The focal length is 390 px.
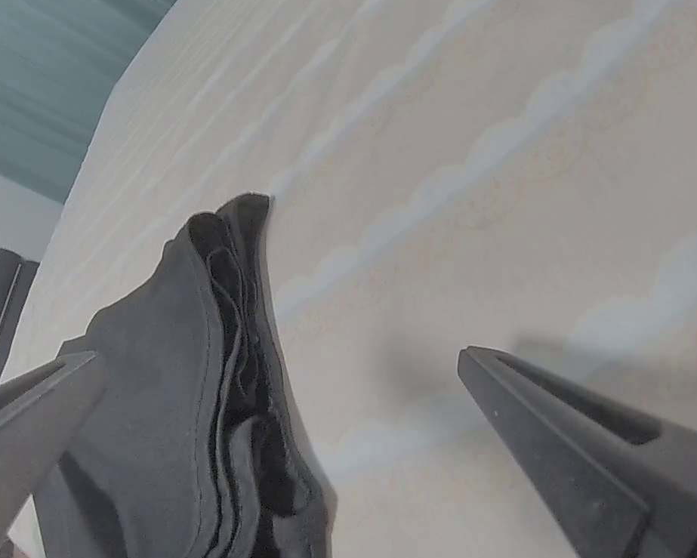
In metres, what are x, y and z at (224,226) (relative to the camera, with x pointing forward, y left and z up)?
(0.213, 0.069, 0.028)

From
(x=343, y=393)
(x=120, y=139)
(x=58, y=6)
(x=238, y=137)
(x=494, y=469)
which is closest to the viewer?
(x=494, y=469)

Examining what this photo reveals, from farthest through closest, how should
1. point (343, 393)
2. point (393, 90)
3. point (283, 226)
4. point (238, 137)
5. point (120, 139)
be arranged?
point (120, 139) → point (238, 137) → point (283, 226) → point (393, 90) → point (343, 393)

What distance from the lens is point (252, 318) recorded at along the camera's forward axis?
190mm

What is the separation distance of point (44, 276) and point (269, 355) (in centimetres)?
84.4

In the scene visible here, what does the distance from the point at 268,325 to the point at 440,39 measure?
0.164 m

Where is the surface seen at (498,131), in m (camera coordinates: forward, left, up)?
(0.142, -0.059, 0.053)

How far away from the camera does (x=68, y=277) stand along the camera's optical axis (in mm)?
543

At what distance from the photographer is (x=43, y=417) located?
0.066 m

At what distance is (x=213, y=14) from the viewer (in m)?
0.516

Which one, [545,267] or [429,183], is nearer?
[545,267]

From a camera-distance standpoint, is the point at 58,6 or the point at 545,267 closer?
the point at 545,267

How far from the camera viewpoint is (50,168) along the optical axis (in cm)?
187.7

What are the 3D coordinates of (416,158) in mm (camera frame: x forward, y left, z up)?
(165, -31, 50)

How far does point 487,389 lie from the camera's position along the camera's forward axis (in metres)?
0.095

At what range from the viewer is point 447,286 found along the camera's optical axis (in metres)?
0.141

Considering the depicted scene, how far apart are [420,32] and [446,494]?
0.664 feet

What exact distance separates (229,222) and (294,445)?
0.121 metres

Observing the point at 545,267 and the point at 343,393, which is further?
the point at 343,393

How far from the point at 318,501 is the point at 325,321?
72 millimetres

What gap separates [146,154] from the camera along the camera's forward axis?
457 mm

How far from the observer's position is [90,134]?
173.4 centimetres

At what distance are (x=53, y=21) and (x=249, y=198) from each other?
6.067 ft
